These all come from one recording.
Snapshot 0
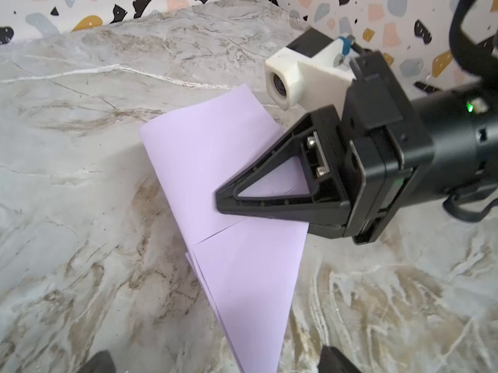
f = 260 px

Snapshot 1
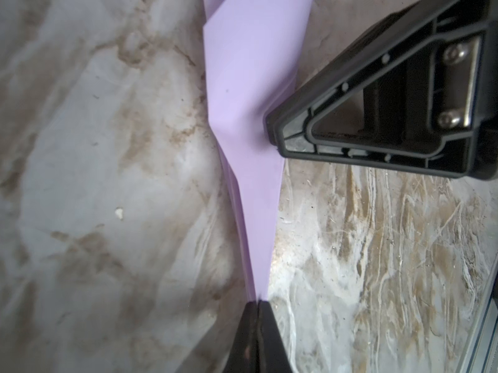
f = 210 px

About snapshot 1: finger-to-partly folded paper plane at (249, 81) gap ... 10.5 cm
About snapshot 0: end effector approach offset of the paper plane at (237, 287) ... 6.1 cm
